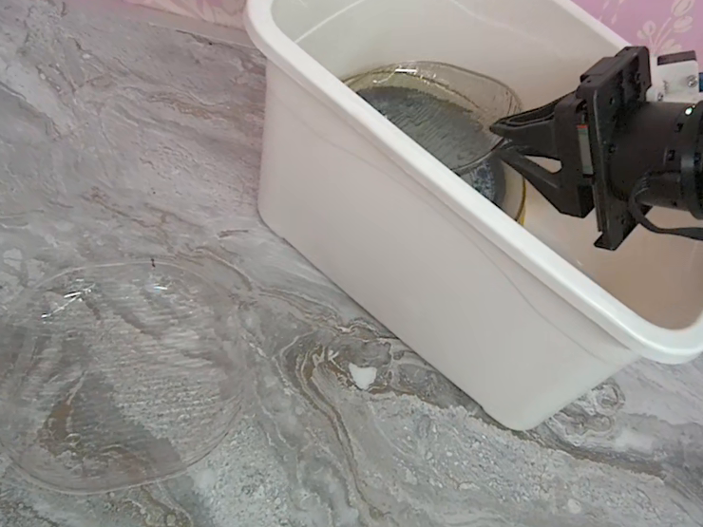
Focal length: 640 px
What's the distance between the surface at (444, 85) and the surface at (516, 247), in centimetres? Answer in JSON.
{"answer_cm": 26.2}
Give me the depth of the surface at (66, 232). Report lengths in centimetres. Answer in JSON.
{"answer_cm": 47.9}
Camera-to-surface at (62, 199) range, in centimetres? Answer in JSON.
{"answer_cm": 49.2}
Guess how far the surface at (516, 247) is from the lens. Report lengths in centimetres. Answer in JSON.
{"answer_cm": 33.0}
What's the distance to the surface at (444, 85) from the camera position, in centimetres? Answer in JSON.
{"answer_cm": 55.3}
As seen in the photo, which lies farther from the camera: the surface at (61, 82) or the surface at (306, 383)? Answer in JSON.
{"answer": "surface at (61, 82)"}
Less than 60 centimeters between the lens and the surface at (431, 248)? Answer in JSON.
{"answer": true}
